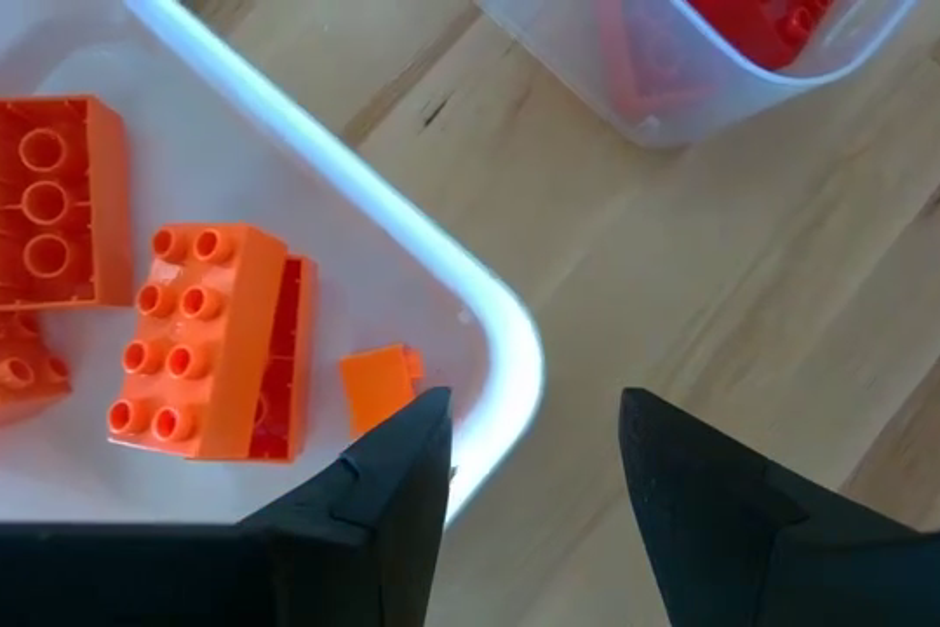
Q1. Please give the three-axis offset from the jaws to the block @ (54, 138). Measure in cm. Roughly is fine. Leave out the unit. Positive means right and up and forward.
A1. [-15, +5, +8]

